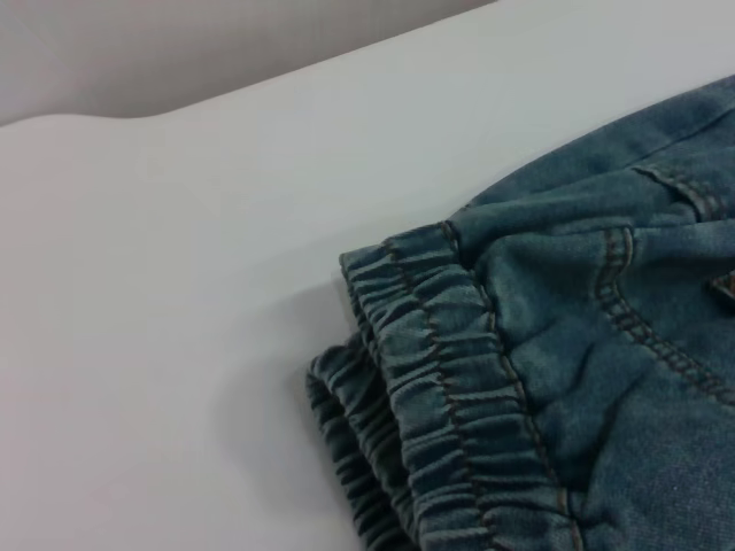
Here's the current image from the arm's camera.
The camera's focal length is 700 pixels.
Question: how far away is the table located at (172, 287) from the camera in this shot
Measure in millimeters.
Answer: 276mm

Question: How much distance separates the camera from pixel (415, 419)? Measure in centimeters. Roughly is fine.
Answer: 22cm

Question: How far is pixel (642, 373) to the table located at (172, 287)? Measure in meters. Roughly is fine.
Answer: 0.17m

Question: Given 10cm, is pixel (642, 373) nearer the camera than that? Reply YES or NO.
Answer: NO

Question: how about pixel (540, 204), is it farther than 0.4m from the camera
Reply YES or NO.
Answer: NO

